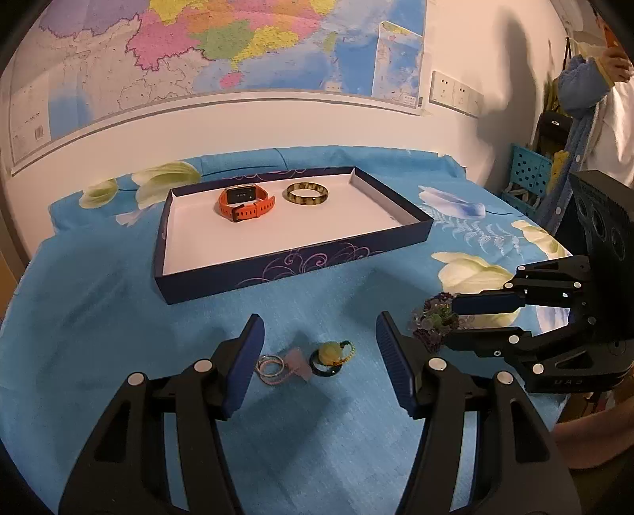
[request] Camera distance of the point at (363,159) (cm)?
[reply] 46.9 cm
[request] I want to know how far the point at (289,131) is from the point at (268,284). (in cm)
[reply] 31.4 cm
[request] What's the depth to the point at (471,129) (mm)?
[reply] 571 mm
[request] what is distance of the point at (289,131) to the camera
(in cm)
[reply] 39.9 cm
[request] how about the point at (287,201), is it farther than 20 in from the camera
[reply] no
